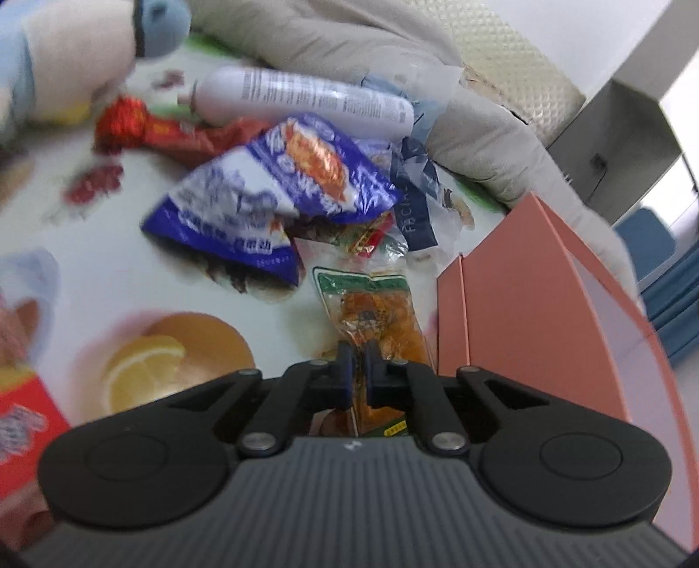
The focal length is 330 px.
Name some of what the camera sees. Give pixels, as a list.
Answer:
- green-topped pickle pouch (371, 306)

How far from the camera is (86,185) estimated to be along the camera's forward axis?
15.9 centimetres

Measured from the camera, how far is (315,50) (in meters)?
0.400

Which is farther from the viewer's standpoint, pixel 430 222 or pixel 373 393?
pixel 430 222

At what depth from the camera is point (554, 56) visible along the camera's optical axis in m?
1.268

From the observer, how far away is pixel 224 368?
0.152 m

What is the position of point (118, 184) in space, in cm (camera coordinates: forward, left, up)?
(17.6, 16.3, 6.0)

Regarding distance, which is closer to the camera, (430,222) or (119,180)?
(119,180)

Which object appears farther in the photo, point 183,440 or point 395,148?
point 395,148

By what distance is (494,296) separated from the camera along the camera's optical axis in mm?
211

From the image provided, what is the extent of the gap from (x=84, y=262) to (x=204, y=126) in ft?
0.596

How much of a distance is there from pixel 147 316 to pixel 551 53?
207.0 centimetres

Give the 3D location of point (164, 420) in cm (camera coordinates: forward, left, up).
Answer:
(5.6, 4.1, -3.2)

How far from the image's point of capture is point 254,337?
0.173 m

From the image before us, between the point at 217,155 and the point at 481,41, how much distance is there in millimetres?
1714

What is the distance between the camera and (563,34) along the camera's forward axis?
45.73 inches

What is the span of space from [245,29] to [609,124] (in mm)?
2058

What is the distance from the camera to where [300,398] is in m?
0.075
